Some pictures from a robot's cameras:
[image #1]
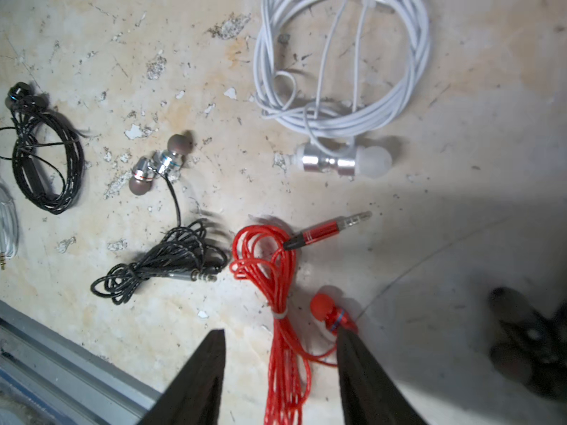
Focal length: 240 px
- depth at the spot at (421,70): 9.1 centimeters.
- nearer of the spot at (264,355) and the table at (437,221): The table at (437,221).
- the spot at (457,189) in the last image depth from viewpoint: 9.8 centimeters.
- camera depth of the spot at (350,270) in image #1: 11.5 centimeters.
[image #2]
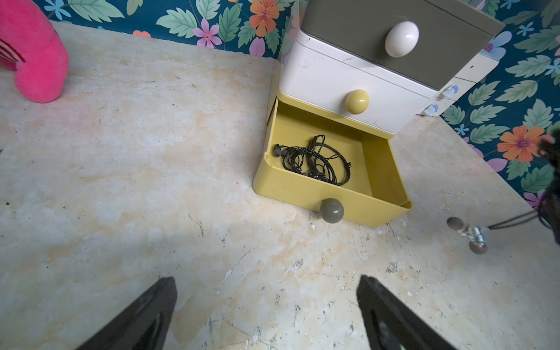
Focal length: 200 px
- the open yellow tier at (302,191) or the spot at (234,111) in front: The open yellow tier at (302,191).
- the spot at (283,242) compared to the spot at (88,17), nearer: The spot at (283,242).
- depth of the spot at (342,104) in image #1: 10.8 centimeters.
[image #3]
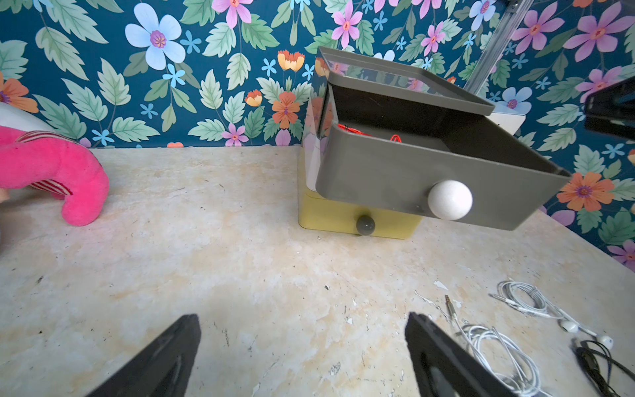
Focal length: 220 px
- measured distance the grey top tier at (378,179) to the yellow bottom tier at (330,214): 17.2 centimeters.
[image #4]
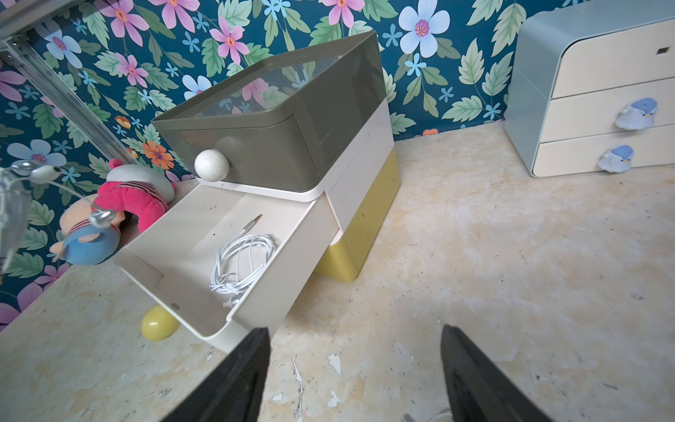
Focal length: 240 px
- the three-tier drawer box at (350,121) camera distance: 25.0 centimeters.
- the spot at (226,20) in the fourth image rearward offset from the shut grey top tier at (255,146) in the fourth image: 25.6 centimeters.
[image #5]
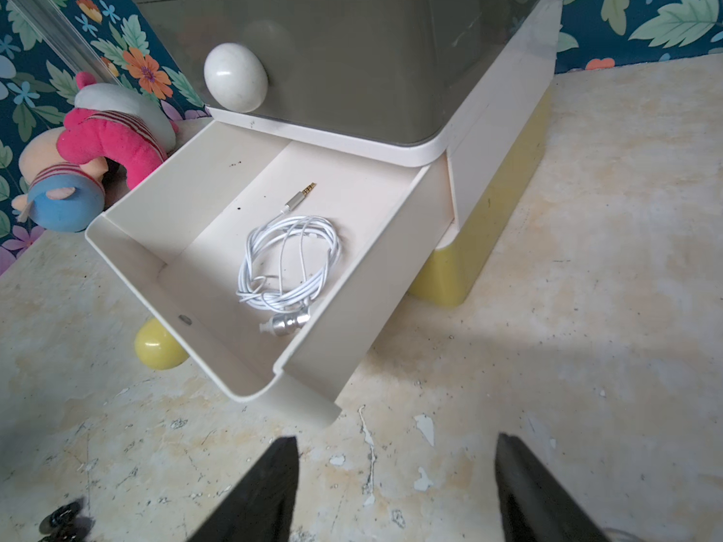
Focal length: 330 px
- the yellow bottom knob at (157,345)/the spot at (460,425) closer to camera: The yellow bottom knob at (157,345).
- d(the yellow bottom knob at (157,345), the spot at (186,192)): 12.9 centimeters.
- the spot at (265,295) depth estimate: 19.3 centimeters.
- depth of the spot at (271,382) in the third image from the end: 21.0 centimeters.
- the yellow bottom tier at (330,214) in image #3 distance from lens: 34.3 centimeters.
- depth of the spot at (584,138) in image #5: 31.2 centimeters.
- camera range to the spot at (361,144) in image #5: 16.3 centimeters.
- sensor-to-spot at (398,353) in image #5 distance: 25.1 centimeters.
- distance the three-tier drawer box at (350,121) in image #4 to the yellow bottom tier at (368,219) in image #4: 12.2 centimeters.
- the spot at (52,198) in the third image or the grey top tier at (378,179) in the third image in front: The grey top tier at (378,179) in the third image.
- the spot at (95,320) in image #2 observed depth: 15.2 centimeters.
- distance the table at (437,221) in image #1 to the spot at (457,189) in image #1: 1.4 centimeters.
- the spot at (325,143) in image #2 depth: 35.5 centimeters.
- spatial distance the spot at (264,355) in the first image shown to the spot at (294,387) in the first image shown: 2.2 centimeters.
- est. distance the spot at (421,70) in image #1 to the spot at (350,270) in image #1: 8.1 centimeters.
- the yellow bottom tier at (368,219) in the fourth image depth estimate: 31.6 centimeters.
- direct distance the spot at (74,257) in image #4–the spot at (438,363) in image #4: 67.8 centimeters.
